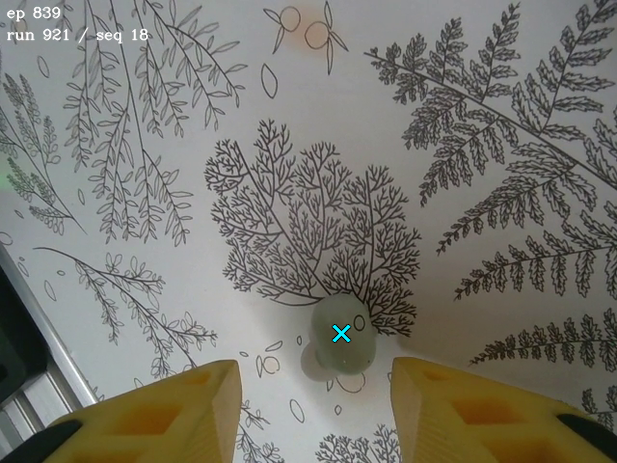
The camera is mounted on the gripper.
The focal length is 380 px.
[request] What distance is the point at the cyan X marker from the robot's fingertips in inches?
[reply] 0.5 in
